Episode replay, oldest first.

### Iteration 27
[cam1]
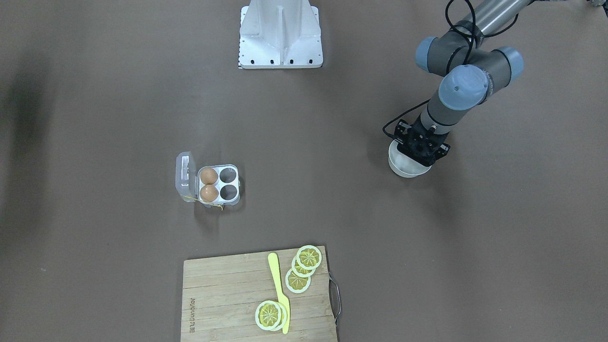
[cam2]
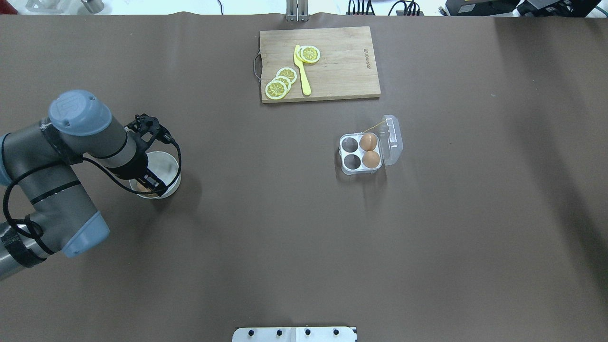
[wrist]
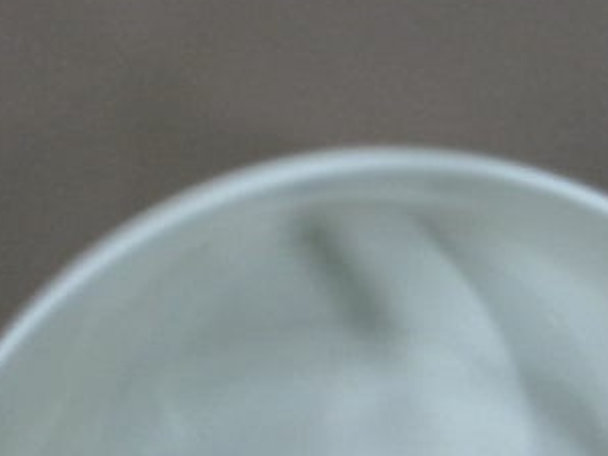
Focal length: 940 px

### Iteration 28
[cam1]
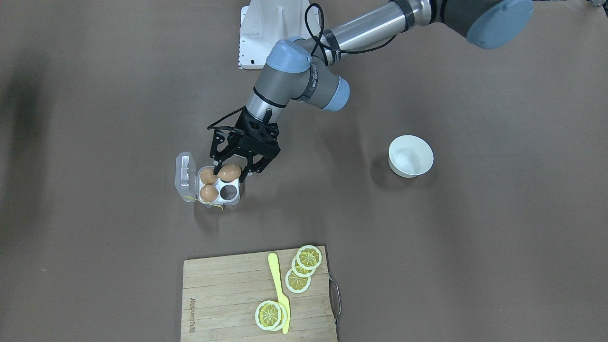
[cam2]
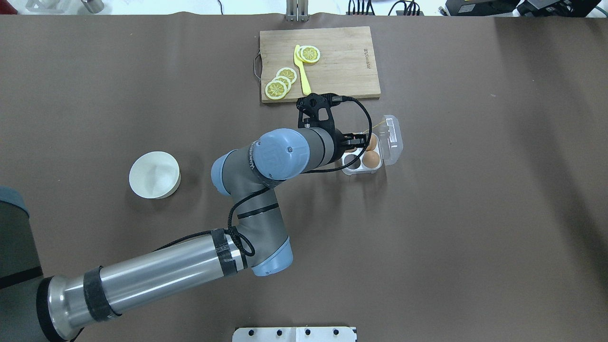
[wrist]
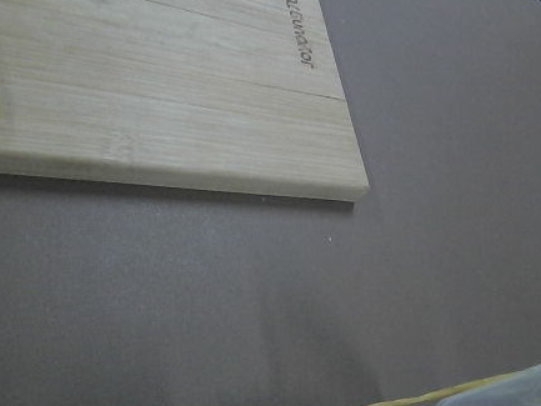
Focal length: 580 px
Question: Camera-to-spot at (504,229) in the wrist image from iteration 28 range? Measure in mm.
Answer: 400 millimetres

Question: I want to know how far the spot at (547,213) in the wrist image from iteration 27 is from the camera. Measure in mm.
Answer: 147 millimetres

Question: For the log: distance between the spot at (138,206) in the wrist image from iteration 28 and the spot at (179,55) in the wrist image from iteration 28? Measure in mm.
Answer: 89 millimetres

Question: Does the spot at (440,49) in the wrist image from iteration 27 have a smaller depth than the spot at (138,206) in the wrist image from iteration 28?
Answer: Yep

